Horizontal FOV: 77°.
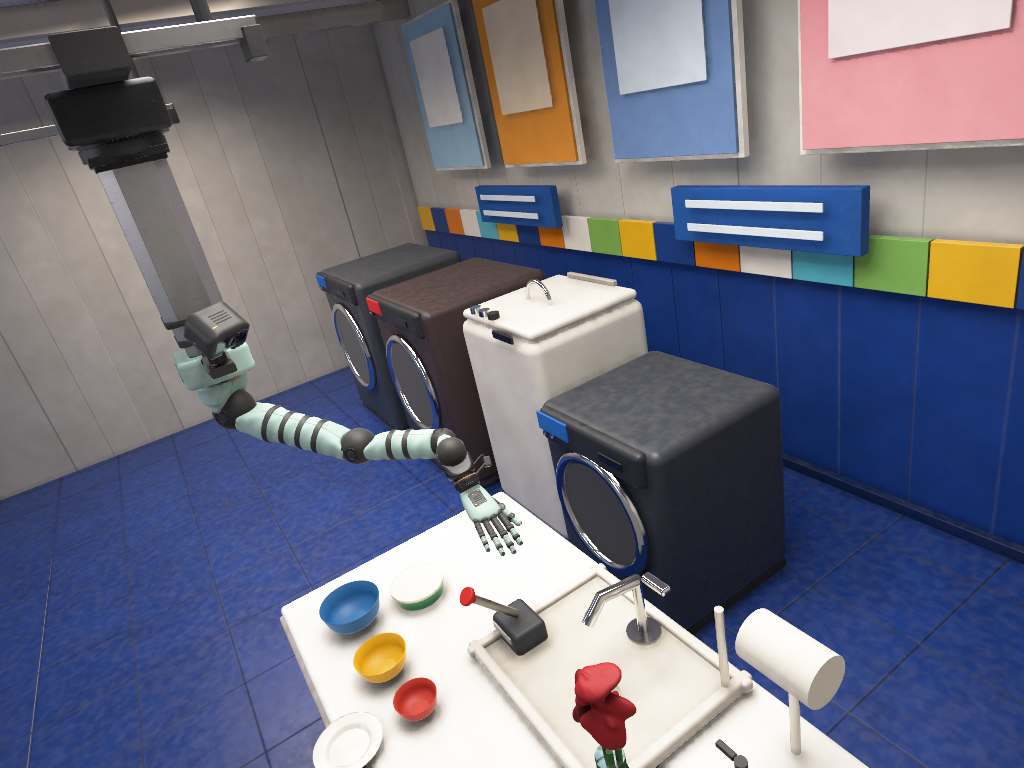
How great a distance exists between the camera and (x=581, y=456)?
267.4cm

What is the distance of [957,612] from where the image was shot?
101.54 inches

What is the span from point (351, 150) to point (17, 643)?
4.674 m

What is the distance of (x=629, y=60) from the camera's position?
10.786 feet

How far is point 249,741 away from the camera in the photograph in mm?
2704

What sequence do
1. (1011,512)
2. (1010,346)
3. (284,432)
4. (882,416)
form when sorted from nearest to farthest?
(284,432), (1010,346), (1011,512), (882,416)

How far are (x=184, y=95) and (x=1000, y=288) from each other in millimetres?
5812

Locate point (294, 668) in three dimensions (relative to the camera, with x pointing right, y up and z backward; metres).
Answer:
(-1.018, -1.332, -3.027)

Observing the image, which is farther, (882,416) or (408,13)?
(408,13)

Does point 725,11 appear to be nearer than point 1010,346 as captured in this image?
No

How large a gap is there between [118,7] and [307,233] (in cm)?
283.7

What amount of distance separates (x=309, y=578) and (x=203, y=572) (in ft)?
2.511

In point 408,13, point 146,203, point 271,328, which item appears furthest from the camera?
point 271,328

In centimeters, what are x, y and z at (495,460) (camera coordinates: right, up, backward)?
(-9.7, -44.8, -378.4)

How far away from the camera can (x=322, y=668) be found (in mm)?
1805

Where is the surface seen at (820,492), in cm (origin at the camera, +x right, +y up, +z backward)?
(162.6, -57.2, -340.8)

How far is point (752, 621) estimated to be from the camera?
1.266 metres

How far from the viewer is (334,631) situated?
187.3 cm

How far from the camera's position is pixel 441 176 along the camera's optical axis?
5.987 meters

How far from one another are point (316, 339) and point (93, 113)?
5.202 m

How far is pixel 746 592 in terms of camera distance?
2853 millimetres

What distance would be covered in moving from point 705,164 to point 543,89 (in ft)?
3.908

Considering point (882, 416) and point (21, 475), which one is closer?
point (882, 416)
